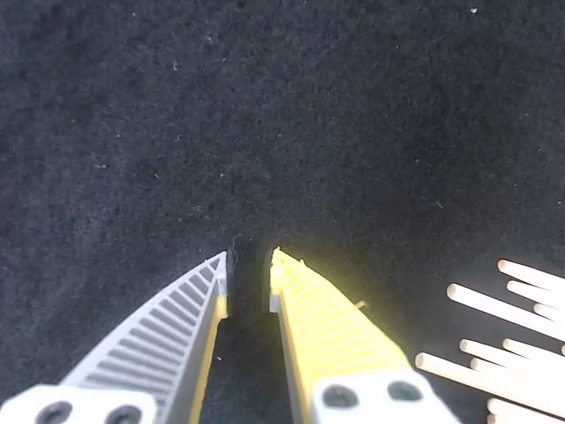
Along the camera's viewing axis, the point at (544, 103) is 5.6 inches out.
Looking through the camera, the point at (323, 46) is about 5.2 inches away.
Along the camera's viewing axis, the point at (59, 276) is 5.0 inches out.
